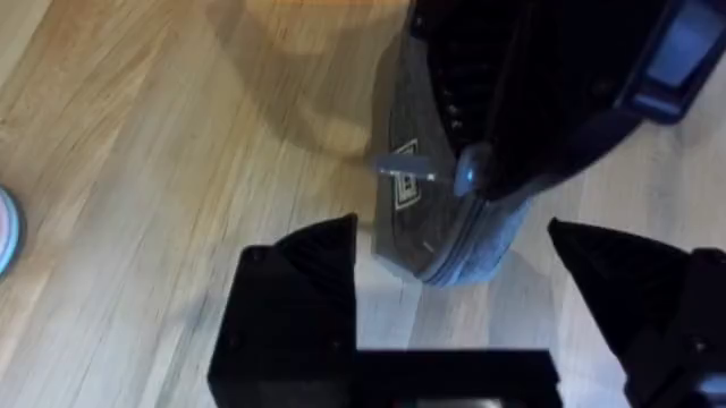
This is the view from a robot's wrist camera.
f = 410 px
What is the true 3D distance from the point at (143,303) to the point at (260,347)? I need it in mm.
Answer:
approx 177 mm
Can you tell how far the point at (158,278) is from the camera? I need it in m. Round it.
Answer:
Depth: 0.26 m.
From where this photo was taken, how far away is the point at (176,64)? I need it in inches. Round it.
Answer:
I'd say 12 in.
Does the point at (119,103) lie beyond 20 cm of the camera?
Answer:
Yes
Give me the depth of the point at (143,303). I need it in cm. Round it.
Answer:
Estimated at 26 cm.
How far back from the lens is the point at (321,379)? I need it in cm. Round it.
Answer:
Close to 11 cm.
